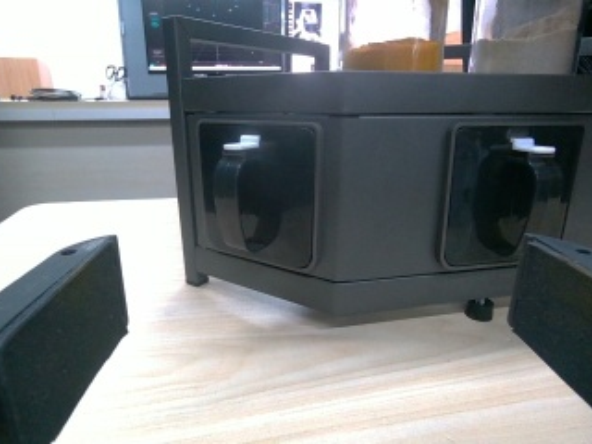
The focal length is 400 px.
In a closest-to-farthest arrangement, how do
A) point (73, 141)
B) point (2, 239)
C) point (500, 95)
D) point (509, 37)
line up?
point (500, 95) < point (509, 37) < point (2, 239) < point (73, 141)

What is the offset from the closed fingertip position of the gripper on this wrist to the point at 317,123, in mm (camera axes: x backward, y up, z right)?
(-54, 48, 4)

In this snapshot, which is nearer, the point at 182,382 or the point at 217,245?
the point at 182,382

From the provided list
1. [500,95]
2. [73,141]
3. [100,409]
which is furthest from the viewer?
[73,141]

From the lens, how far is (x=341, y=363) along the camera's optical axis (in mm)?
174

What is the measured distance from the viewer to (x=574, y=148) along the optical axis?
197 millimetres

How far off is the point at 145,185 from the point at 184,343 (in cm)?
147.4

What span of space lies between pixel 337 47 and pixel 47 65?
2900 mm

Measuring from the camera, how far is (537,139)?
0.620 ft

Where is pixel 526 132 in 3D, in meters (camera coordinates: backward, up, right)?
(-0.186, 0.041, 0.104)

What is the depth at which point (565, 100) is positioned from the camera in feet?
0.621

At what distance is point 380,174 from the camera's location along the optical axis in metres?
0.174

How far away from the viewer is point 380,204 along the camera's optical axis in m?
0.178

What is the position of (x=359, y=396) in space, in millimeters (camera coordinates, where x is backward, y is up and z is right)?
(-154, -67, 24)

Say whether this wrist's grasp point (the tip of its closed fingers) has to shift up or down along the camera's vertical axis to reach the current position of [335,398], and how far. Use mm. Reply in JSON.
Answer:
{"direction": "down", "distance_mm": 61}

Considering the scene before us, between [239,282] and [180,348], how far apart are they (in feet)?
0.161

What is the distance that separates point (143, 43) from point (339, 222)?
184.8 centimetres

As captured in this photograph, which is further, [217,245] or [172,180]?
[172,180]

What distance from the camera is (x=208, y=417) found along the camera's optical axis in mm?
140

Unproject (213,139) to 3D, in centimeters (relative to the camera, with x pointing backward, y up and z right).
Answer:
(-19.5, 4.0, -4.1)

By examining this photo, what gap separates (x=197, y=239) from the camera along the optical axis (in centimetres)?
22.4

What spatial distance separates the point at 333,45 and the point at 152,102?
867 mm

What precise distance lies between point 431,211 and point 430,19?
4.94 inches

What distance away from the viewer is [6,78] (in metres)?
3.269

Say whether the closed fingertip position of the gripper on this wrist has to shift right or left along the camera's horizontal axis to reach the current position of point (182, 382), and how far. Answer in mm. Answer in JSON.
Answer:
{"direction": "left", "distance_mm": 50}

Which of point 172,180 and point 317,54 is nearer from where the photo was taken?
point 317,54

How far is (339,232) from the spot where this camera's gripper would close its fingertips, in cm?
6.5
